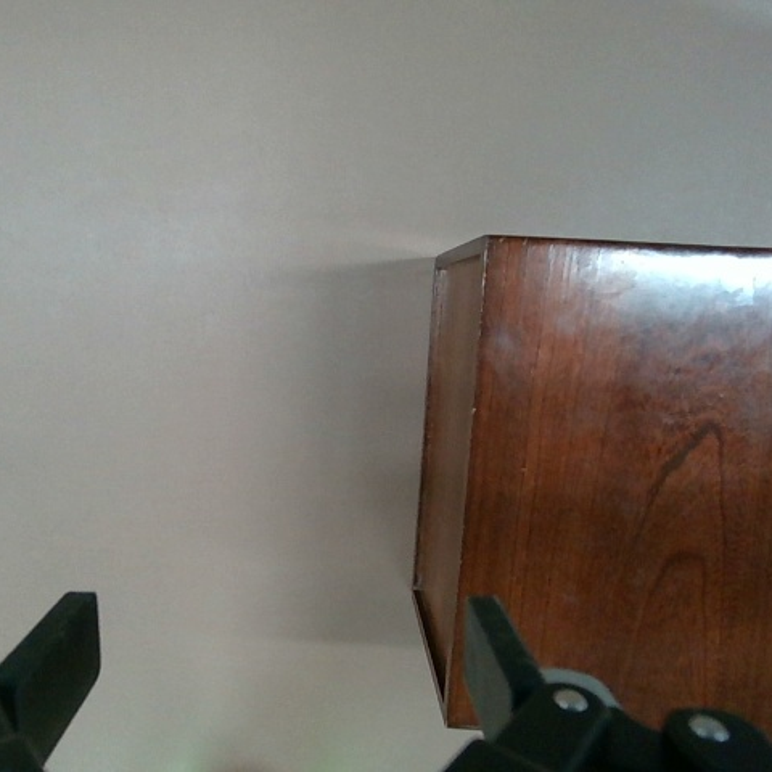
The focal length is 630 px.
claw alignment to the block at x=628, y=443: 21 centimeters to the right, then 1 centimeter up
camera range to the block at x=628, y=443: 41 centimeters
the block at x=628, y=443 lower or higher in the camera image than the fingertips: higher
